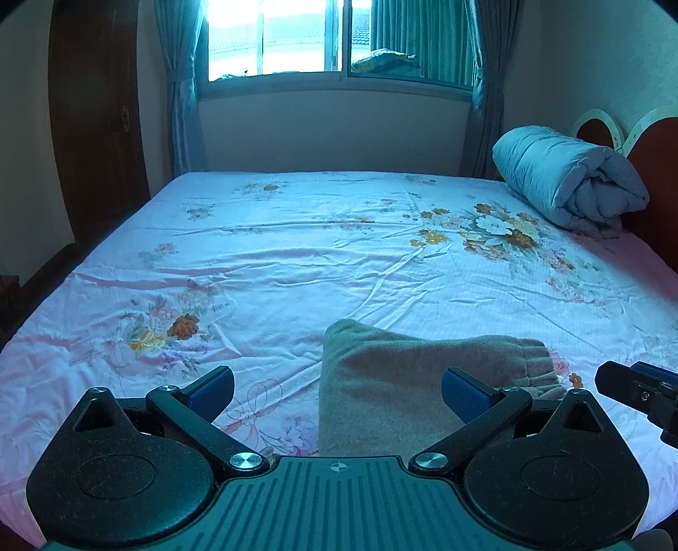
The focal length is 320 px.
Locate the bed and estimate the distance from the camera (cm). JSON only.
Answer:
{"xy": [296, 254], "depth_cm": 68.1}

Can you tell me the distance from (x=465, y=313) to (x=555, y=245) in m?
0.51

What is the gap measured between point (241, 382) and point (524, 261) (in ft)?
2.22

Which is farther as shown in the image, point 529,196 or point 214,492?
point 529,196

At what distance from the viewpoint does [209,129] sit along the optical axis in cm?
152.7

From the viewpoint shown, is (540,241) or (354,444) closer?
(354,444)

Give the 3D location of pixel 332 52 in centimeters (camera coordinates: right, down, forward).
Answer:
(-2.6, -143.1, 151.6)

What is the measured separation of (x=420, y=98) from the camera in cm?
148.8

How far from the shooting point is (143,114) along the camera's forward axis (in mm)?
1420

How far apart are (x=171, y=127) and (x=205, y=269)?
1264 millimetres

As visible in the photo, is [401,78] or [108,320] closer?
[108,320]

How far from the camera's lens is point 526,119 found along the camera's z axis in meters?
1.44

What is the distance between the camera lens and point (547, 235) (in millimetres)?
820

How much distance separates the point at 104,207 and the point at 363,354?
7.271 ft

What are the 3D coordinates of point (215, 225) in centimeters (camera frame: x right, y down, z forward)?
(-33.9, -18.3, 82.9)

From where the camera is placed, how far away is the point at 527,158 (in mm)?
940

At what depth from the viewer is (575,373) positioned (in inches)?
15.33

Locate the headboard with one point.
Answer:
(653, 160)

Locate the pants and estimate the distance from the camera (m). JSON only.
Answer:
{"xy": [407, 381], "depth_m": 0.356}

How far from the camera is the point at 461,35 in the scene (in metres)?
2.22
